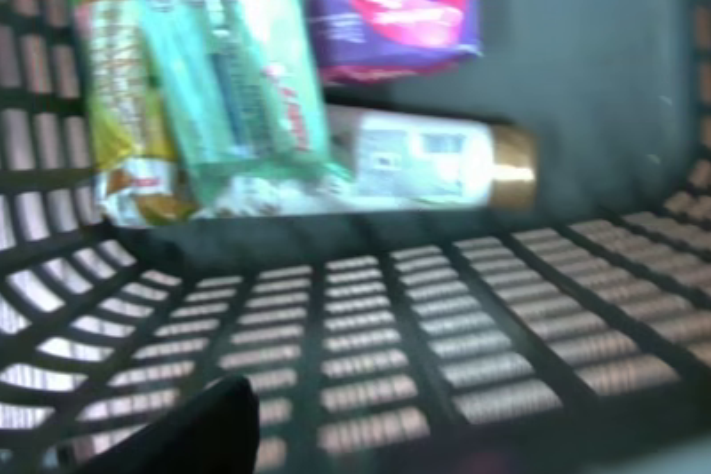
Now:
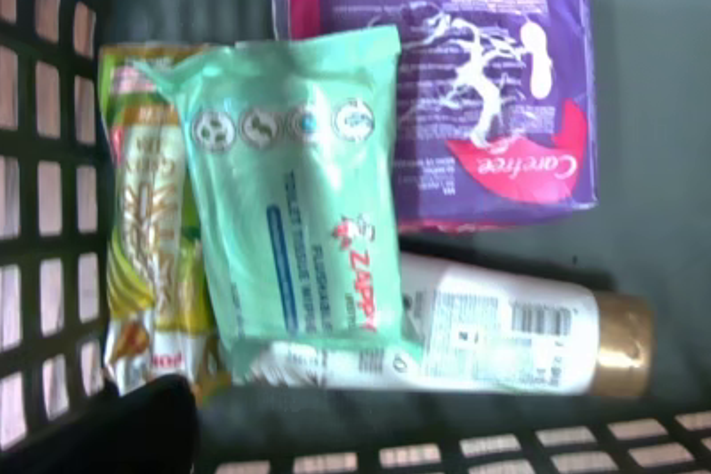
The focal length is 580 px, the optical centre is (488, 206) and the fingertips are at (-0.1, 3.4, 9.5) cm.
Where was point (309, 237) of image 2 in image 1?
[246, 78]
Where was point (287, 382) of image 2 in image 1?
[247, 211]
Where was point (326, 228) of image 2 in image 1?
[258, 69]
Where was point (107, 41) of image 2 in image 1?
out of view
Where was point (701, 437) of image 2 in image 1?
[591, 238]
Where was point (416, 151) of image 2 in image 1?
[325, 8]
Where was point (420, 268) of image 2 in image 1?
[344, 113]
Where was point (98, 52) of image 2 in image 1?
out of view
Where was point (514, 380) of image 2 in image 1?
[428, 194]
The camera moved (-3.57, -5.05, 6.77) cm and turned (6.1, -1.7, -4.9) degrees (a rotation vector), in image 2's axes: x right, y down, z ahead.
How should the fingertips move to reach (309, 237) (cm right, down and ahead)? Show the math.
Match in image 1: (246, 78)
Lens distortion: small
Without the rotation = (246, 78) rotated by (-6.1, 1.7, 4.9) degrees = (279, 124)
Parallax in y = 124 - 237 = -113 px
Pixels from centre = 124 - 206 = -82 px
Depth = (focal length · move down - pixels from centre · move ahead) / parallax = (580 · (-5.05) - (-82) · 6.77) / (-113) = (-2929 - (-555.14)) / (-113) = -2373.86 / (-113) = 21.0 cm
Right of the camera = (x - centre x) · depth / focal length = (309 - 488) · 21.0 / 580 = -6.5 cm
Down from the camera = (y - centre y) · depth / focal length = (237 - 206) · 21.0 / 580 = 1.1 cm
Offset = (right, down, depth) - fingertips = (-6.5, 1.1, 21.0) - (-0.1, 3.4, 9.5) = (-6.4, -2.3, 11.5) cm
Between the fingers? no
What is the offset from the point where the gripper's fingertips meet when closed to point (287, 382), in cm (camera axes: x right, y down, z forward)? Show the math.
Match in image 1: (247, 211)
Lens distortion: small
Without the rotation = (247, 211) rotated by (-6.1, 1.7, 4.9) degrees = (264, 253)
Parallax in y = 253 - 382 = -129 px
Pixels from centre = 253 - 206 = 47 px
Depth = (focal length · move down - pixels from centre · move ahead) / parallax = (580 · (-5.05) - 47 · 6.77) / (-129) = (-2929 - 318.19) / (-129) = -3247.19 / (-129) = 25.2 cm
Right of the camera = (x - centre x) · depth / focal length = (287 - 488) · 25.2 / 580 = -8.7 cm
Down from the camera = (y - centre y) · depth / focal length = (382 - 206) · 25.2 / 580 = 7.6 cm
Offset = (right, down, depth) - fingertips = (-8.7, 7.6, 25.2) - (-0.1, 3.4, 9.5) = (-8.6, 4.2, 15.7) cm
Between the fingers? no
